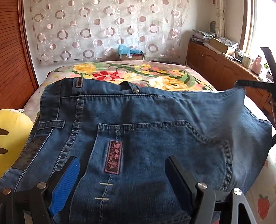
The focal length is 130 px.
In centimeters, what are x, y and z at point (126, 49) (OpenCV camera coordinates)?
(-13.5, -85.0, 169.5)

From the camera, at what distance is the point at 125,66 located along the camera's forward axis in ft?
3.758

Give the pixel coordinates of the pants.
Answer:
(147, 143)

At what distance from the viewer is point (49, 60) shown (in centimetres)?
151.9

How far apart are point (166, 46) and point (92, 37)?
1.054 metres

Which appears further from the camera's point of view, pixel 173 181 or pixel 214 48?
pixel 214 48

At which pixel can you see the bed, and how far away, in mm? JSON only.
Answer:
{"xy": [147, 73], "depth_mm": 1055}

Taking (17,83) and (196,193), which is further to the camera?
(17,83)

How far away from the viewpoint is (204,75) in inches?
68.45

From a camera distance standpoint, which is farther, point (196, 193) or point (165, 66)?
point (165, 66)

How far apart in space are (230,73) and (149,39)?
3.820ft

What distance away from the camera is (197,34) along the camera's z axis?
1.670 metres

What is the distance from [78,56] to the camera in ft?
5.347

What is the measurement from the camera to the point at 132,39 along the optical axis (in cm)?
170.6

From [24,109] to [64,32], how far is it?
4.507 ft

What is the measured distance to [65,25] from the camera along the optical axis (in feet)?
4.302

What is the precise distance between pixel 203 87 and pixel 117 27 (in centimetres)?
132.0

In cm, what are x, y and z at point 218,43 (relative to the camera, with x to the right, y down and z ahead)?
(108.8, -91.9, 140.0)

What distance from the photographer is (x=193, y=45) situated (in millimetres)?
1808
